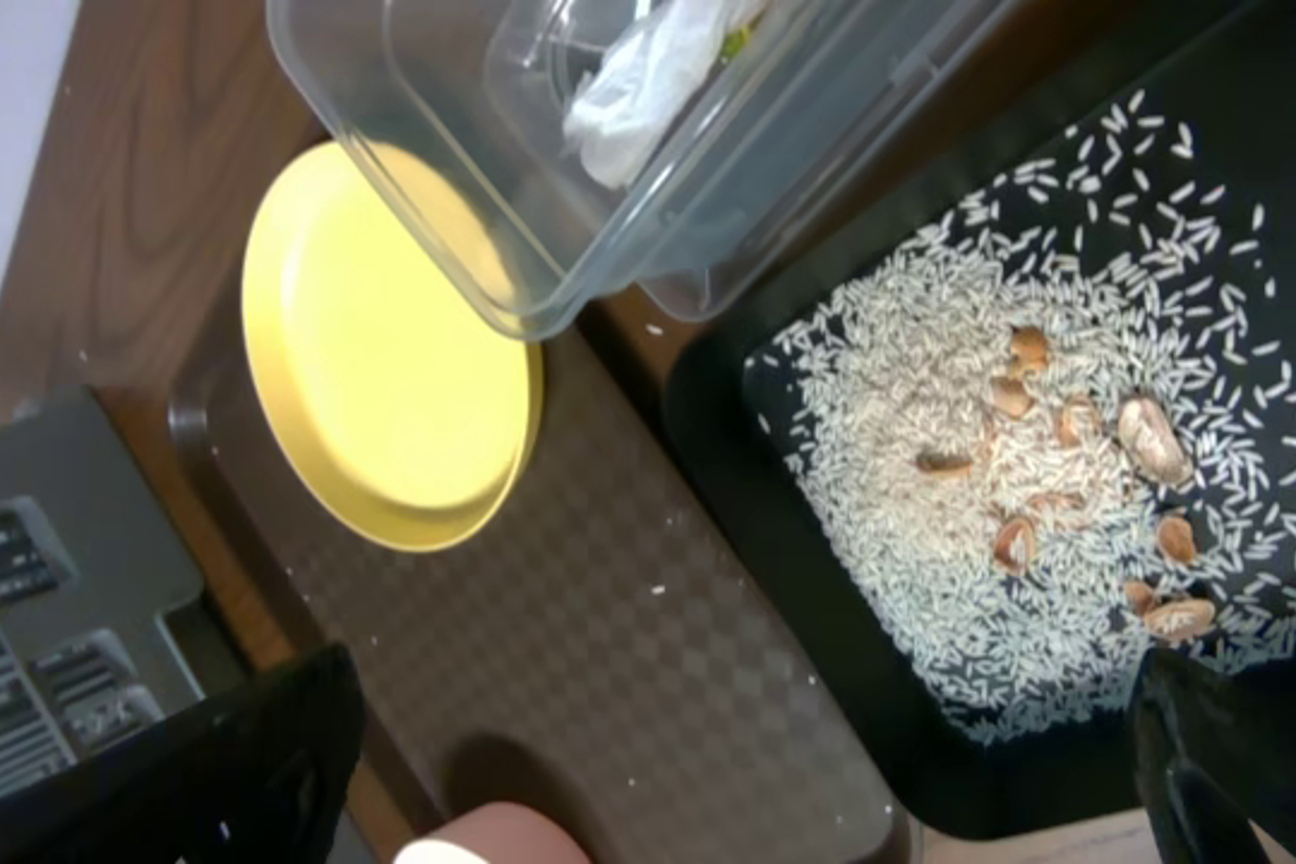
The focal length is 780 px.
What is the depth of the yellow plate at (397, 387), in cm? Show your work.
Physical span ≈ 17.5 cm
Edge pixels: (249, 242), (502, 498)
Apparent span = sqrt((502 - 249)^2 + (498 - 242)^2) = 360 px
Depth = focal length * physical span / apparent span = 780 * 17.5 / 360 = 37.9 cm
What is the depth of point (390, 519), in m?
0.385
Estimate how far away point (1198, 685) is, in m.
0.081
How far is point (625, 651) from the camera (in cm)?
34.8
